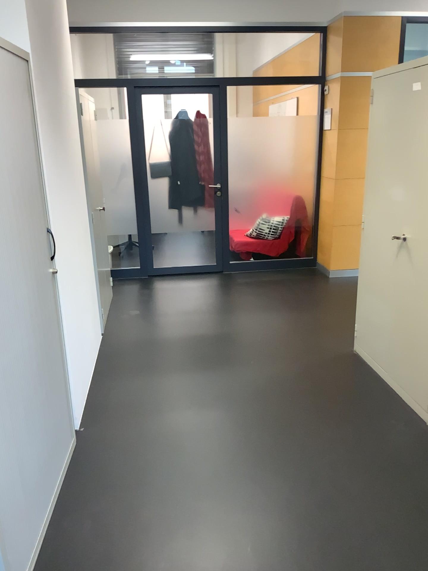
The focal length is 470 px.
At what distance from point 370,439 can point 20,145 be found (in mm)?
2148

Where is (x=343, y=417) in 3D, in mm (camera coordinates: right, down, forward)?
(731, 774, 2660)

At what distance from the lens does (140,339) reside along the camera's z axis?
3799 mm

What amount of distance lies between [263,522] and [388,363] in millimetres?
1421

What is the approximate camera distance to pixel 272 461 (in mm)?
2314

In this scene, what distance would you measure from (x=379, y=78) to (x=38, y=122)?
190cm

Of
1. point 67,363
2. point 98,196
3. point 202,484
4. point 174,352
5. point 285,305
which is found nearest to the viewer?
point 202,484

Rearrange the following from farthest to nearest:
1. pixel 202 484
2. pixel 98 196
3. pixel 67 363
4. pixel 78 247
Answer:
pixel 98 196 → pixel 78 247 → pixel 67 363 → pixel 202 484

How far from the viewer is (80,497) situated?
83.2 inches

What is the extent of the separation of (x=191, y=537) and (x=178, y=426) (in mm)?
788

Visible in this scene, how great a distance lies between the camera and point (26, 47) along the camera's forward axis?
1874 millimetres

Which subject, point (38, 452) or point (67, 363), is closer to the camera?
point (38, 452)

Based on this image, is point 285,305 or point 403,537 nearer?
point 403,537

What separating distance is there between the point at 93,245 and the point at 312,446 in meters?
2.19

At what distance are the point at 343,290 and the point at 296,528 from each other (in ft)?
10.3

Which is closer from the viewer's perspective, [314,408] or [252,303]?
[314,408]

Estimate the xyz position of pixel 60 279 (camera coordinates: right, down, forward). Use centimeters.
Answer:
(-74, 0, 229)

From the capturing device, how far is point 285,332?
3.86 meters

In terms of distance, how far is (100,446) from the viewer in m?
2.47

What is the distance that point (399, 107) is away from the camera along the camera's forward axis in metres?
2.67

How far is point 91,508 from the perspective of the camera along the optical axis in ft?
6.72

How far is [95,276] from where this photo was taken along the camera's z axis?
3.69 meters

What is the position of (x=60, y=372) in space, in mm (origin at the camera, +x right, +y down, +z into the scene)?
(-708, 432, 2193)
